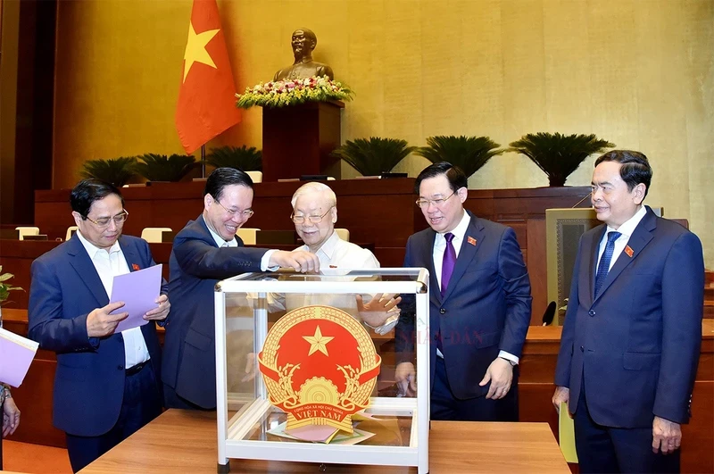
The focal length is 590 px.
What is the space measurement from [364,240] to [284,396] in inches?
143

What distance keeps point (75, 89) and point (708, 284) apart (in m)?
7.84

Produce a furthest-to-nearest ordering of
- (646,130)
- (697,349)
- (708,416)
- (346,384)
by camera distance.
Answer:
(646,130), (708,416), (697,349), (346,384)

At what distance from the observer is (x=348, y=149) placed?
17.8 ft

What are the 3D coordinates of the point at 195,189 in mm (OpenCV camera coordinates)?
(-1511, -441, 5504)

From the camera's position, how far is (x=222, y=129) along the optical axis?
6484mm

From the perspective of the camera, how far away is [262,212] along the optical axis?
201 inches

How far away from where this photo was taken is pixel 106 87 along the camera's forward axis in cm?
798

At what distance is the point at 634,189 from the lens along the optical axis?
70.4 inches

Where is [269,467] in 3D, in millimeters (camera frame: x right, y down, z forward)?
(-173, 458, 1174)

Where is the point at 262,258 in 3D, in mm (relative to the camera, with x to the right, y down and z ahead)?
(-207, 47, 1297)

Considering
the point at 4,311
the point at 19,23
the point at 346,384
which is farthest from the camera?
the point at 19,23

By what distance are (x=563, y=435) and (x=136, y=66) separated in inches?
295

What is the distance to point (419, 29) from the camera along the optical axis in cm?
659

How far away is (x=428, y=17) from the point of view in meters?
6.57

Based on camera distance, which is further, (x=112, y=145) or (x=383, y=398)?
(x=112, y=145)

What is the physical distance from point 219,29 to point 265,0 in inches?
39.3

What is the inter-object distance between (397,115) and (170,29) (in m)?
3.28

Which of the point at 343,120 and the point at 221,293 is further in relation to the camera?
the point at 343,120

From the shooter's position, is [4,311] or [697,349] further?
[4,311]

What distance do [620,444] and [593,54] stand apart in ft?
17.2

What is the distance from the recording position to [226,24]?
293 inches

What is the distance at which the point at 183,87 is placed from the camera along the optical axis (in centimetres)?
646
